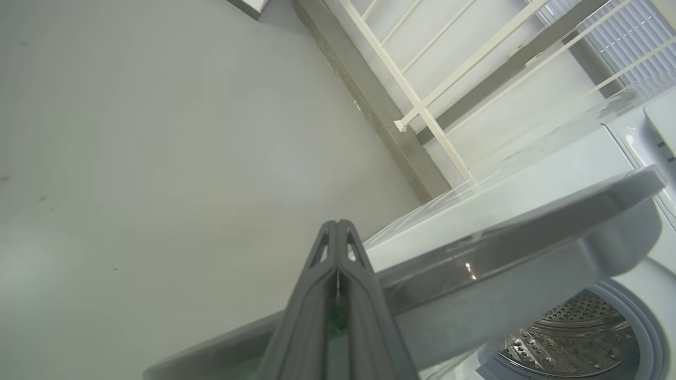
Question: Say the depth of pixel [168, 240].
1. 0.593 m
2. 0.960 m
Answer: 1

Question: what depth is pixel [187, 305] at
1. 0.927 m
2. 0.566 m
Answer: 2

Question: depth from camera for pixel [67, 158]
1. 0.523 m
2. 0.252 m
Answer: 1

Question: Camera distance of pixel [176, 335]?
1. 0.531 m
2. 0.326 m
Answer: 1

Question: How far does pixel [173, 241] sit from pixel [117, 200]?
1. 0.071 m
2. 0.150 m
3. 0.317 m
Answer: 2

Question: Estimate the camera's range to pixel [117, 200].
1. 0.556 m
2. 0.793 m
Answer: 1

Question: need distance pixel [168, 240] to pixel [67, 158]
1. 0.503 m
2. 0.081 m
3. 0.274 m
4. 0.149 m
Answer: 3

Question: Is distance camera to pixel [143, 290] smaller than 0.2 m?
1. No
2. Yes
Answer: 1

